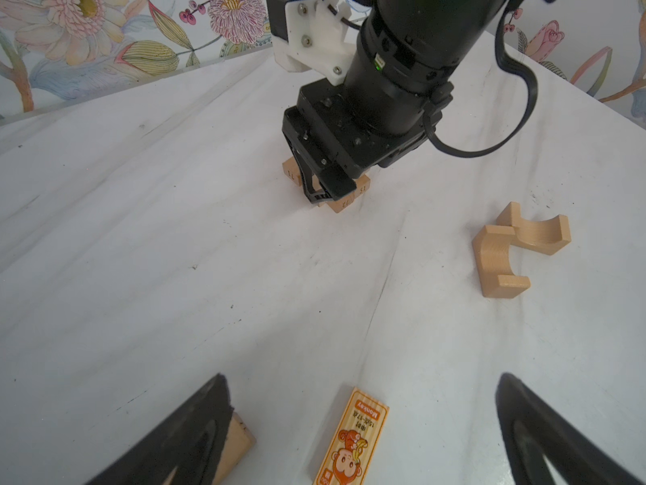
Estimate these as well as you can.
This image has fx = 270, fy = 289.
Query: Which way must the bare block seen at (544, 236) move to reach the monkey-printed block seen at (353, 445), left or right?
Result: left
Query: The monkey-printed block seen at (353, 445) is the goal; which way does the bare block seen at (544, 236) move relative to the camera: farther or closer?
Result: closer
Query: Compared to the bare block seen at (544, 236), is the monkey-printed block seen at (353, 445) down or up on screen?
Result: down
